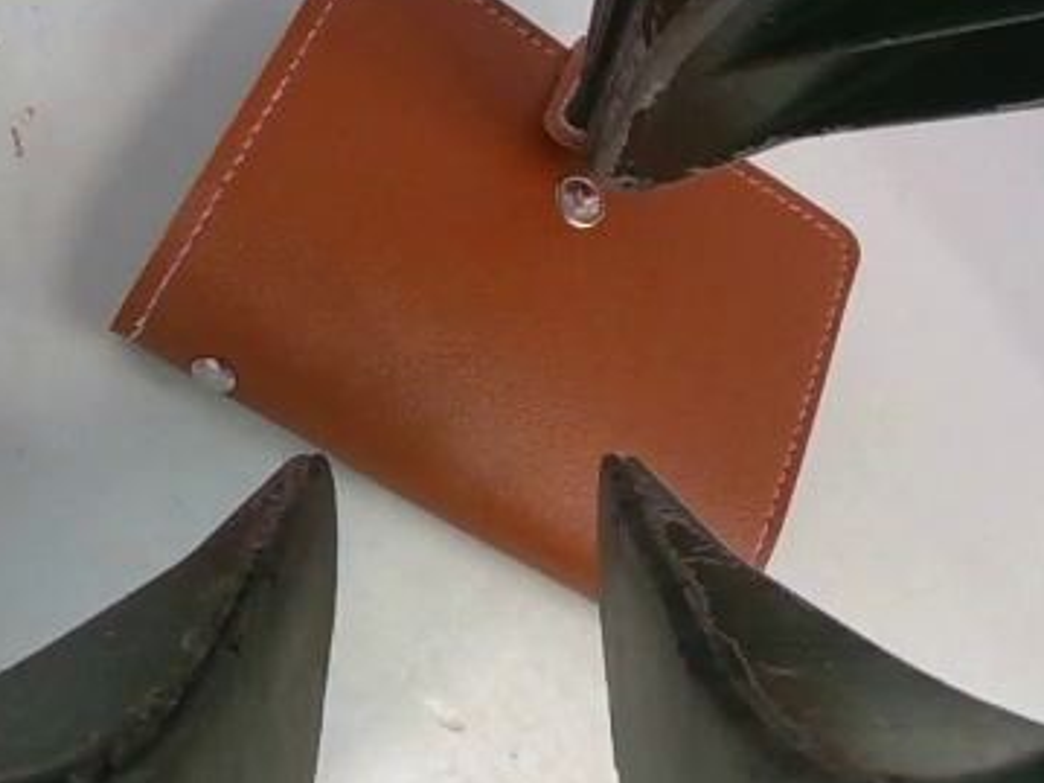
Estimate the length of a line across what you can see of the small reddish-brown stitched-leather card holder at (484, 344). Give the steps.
Physical span ≈ 10.3 cm
Edges: (237, 119), (799, 460)
Span in pixels = √((799 − 237)² + (460 − 119)²) = 657 px
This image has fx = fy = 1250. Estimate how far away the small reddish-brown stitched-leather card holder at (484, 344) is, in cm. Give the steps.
Distance = focal length × physical span / span in pixels = 1250 × 10.3 / 657 = 19.6 cm
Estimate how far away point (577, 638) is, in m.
0.201
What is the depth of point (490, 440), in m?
0.187
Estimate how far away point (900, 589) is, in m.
0.233
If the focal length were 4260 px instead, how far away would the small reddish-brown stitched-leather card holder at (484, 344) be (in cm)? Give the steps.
Distance = focal length × physical span / span in pixels = 4260 × 10.3 / 657 = 66.8 cm
